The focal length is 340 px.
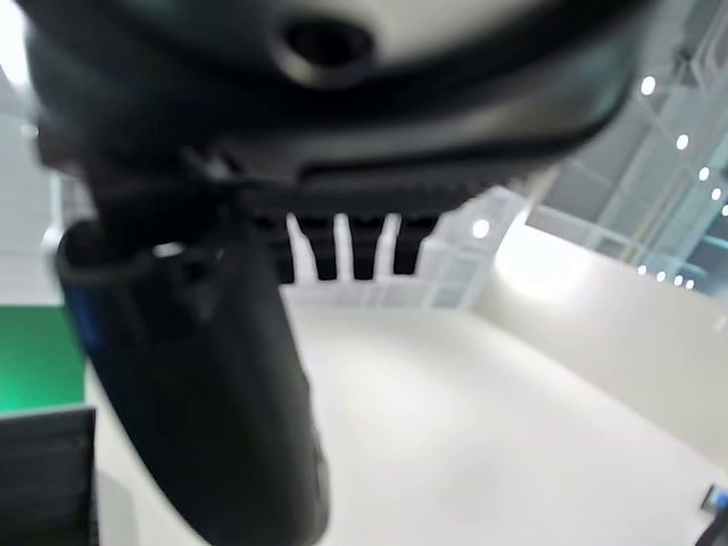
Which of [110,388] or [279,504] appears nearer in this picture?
[110,388]

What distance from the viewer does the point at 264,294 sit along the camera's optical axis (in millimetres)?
64

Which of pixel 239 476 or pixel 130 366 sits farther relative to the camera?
pixel 239 476

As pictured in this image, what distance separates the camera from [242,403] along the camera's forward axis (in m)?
0.067

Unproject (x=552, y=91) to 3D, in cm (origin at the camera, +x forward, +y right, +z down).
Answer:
(4.9, 2.7, -2.7)

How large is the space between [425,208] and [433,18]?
3.8cm

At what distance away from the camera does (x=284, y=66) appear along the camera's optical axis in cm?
4.6

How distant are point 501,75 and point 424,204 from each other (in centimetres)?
3.1

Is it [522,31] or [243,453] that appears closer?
[522,31]

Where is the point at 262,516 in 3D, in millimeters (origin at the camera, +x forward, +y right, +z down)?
(79, -23, 53)

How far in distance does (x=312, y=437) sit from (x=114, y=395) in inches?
1.79

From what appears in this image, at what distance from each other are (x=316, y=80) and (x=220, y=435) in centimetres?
6.6

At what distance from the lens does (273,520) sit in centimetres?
8.0

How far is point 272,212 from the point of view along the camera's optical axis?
6.8 centimetres

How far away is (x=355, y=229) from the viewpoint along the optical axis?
12.7 centimetres

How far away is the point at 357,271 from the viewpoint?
14.8 cm

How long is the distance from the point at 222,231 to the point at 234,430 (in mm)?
41

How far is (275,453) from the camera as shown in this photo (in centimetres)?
7.7

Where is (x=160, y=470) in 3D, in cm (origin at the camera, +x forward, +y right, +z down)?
(6.8, -4.0, 3.7)

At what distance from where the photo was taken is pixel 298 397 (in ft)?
0.253

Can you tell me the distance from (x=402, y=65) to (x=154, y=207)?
4.3 cm
